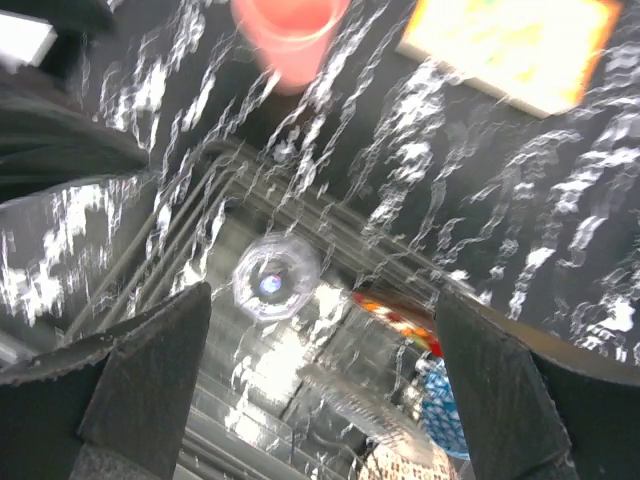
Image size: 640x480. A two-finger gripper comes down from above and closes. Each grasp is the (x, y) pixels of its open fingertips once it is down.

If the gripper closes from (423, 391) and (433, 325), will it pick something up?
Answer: No

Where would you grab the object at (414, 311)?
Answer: [[385, 330], [400, 285]]

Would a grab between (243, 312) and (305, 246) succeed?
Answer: Yes

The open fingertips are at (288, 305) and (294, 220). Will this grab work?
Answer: No

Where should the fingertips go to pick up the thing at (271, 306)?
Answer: [[240, 247], [309, 311]]

